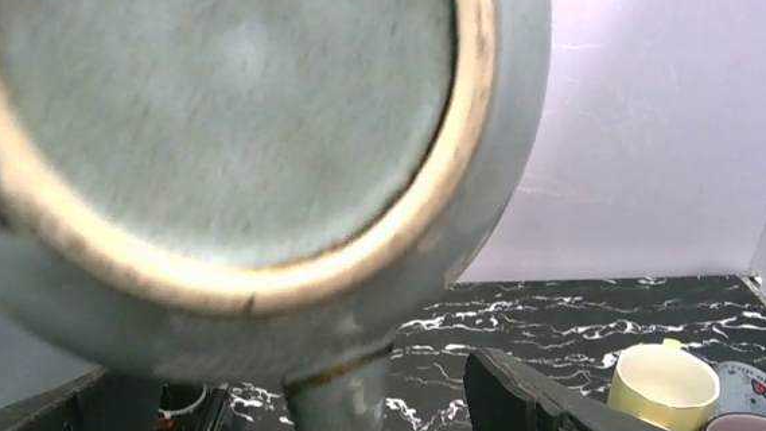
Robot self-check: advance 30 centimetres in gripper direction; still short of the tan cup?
Nope.
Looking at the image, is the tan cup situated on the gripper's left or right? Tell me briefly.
Right, judging by the image.
